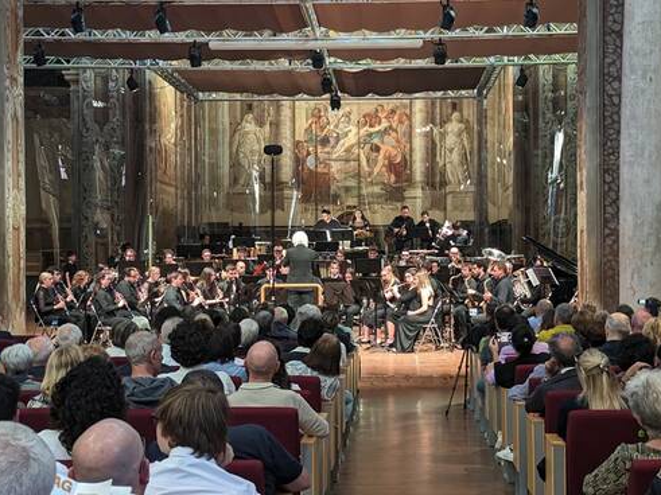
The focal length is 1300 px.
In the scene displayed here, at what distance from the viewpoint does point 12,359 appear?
292 inches

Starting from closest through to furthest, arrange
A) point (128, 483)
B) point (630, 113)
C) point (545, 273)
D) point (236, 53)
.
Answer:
point (128, 483), point (630, 113), point (545, 273), point (236, 53)

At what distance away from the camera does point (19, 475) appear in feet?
8.82

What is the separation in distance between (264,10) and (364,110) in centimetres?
1521

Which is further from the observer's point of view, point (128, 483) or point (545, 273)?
point (545, 273)

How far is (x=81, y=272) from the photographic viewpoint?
66.5 ft

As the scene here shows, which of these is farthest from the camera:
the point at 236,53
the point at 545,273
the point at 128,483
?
the point at 236,53

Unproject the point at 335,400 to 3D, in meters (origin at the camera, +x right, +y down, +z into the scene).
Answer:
(0.04, 1.10, 9.37)

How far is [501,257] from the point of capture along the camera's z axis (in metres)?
22.4

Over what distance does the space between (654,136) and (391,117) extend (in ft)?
75.4

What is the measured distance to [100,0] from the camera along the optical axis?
19.9 m

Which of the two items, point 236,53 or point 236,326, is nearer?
point 236,326

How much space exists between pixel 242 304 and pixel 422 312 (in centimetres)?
284

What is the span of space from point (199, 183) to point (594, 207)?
22.3m

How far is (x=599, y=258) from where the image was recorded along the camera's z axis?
540 inches

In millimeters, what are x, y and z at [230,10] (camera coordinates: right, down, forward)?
(-1589, -3792, 20815)

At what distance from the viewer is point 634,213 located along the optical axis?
13.2m

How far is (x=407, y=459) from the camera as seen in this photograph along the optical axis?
1040 centimetres

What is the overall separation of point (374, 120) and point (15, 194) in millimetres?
21814

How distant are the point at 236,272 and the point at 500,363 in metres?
11.9

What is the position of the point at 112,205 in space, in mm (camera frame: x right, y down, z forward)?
(-4631, -901, 27772)

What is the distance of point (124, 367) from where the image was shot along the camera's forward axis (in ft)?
27.3

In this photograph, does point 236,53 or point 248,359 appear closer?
point 248,359
